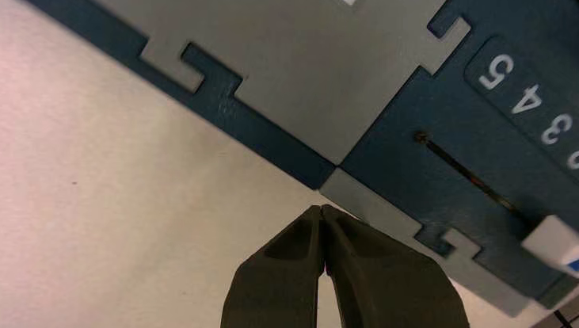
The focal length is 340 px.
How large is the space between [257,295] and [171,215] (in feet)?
0.485

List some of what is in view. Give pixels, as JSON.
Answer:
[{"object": "numbered slider scale", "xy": [551, 129]}]

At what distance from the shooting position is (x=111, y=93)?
17.9 cm

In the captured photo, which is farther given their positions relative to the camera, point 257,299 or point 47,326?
point 47,326

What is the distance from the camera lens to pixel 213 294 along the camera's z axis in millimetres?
229

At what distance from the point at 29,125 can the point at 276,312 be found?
181mm

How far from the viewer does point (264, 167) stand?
0.200 m

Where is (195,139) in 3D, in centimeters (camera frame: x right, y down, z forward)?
(-5.2, -1.4, 19.2)

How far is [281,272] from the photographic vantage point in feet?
0.269

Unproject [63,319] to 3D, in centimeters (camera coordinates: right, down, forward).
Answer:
(-14.6, 10.1, 22.6)

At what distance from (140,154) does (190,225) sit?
0.052 metres

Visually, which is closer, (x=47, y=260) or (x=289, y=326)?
(x=289, y=326)

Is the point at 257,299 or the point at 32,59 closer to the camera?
the point at 257,299

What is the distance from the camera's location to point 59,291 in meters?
0.219

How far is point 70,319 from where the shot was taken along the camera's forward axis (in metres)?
0.227

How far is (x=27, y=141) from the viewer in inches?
7.27

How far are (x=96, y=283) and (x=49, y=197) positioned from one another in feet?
0.204

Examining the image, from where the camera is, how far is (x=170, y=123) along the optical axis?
0.187 m
